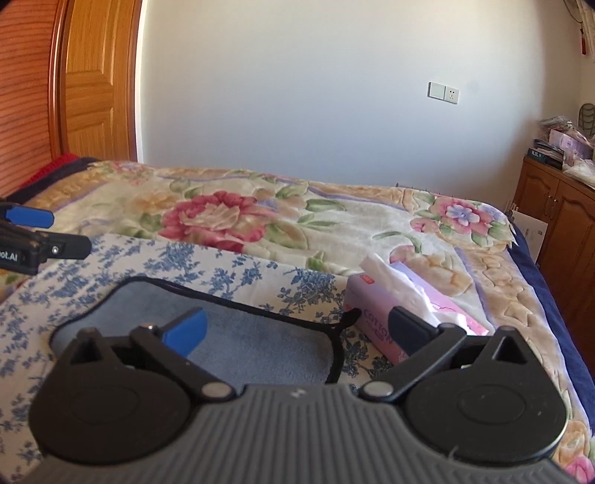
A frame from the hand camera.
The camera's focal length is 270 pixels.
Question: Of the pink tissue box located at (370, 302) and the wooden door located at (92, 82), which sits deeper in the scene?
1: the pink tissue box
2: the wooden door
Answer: 2

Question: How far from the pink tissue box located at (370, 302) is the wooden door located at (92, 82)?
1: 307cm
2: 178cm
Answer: 2

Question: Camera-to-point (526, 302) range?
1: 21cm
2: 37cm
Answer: 2

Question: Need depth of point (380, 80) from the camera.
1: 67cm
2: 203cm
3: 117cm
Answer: 3

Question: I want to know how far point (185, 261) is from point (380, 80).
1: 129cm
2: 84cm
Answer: 1

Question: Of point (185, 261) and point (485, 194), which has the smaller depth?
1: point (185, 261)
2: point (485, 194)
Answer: 1

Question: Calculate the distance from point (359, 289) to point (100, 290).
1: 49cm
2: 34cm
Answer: 2

